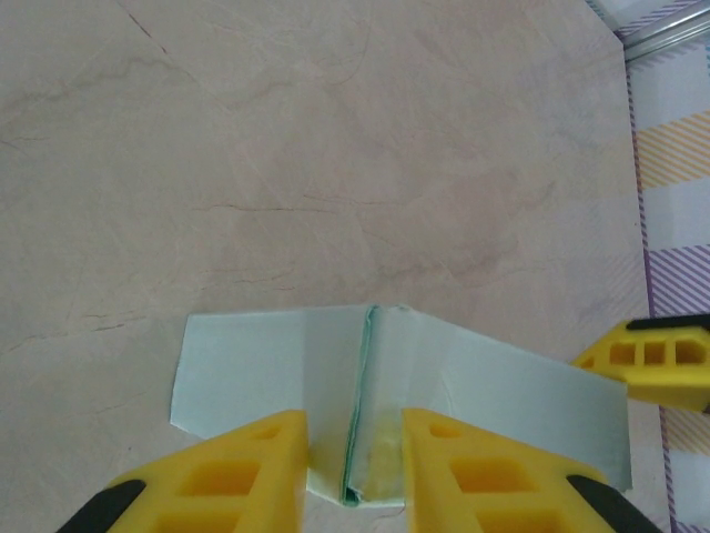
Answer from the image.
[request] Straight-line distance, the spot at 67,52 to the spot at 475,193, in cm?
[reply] 24.6 cm
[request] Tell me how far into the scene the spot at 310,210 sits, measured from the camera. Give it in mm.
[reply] 211 mm
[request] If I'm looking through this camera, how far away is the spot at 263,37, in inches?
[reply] 8.1 in
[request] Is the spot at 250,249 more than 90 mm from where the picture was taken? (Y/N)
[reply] Y
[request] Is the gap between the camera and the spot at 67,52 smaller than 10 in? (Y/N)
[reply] Y
